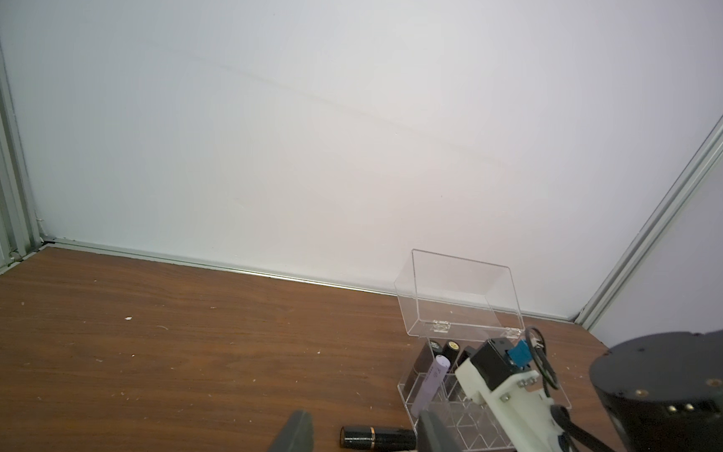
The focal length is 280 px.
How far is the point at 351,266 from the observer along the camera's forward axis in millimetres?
576

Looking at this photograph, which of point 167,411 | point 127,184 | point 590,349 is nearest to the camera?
point 167,411

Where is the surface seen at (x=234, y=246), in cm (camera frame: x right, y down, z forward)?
(-23.3, 3.9, 52.0)

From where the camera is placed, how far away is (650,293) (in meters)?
0.633

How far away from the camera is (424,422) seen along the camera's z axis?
0.262 ft

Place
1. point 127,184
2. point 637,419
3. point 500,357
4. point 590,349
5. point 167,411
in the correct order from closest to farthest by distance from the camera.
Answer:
point 637,419, point 500,357, point 167,411, point 127,184, point 590,349

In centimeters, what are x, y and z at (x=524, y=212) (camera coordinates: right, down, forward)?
(34.3, -2.3, 59.9)

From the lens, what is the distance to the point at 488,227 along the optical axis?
0.598m

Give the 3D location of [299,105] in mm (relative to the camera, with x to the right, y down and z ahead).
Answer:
(-95, -171, 457)

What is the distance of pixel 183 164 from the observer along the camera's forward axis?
460mm

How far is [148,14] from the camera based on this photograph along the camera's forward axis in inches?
15.40

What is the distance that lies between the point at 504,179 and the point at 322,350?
452mm

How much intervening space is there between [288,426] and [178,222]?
50.8 cm

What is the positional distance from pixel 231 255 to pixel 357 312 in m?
0.255

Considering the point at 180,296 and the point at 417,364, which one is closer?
the point at 417,364

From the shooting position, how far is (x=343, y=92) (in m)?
0.459

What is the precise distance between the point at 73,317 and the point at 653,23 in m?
0.939

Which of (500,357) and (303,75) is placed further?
(303,75)

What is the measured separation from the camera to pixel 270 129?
463mm

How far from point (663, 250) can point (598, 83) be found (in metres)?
0.406

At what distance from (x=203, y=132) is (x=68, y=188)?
8.86 inches

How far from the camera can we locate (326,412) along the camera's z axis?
0.304m

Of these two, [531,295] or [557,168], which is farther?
[531,295]
